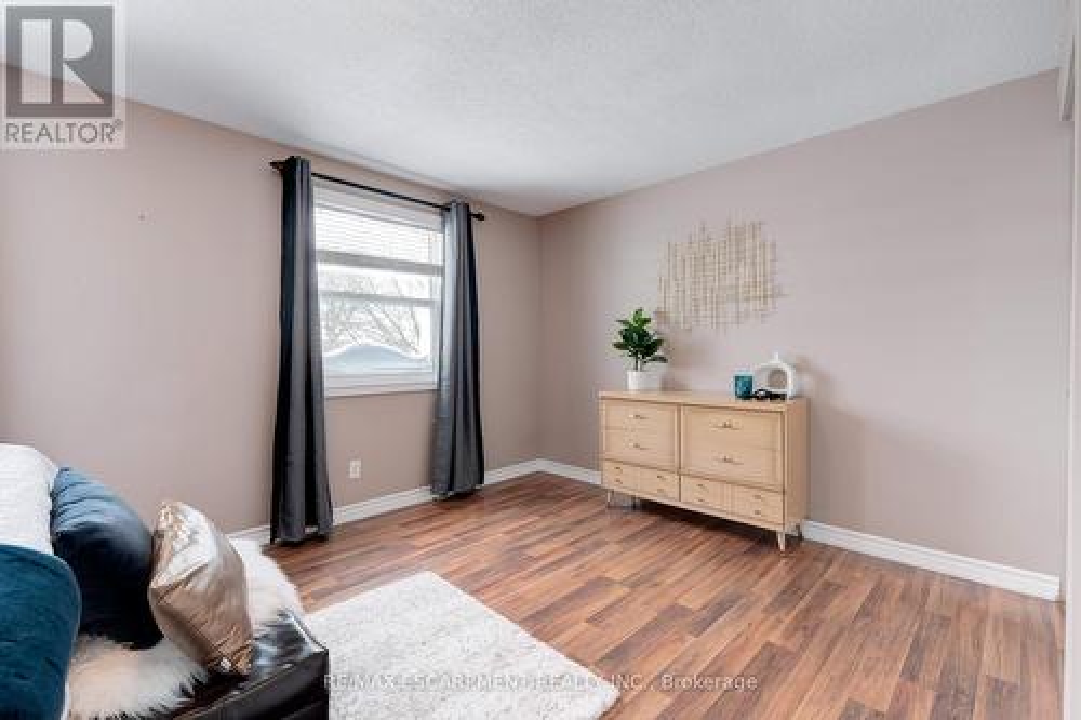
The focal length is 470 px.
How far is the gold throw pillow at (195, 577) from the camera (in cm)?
100.0
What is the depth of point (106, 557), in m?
0.985
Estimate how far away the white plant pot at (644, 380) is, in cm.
347.9
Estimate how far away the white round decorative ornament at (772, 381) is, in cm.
294.7
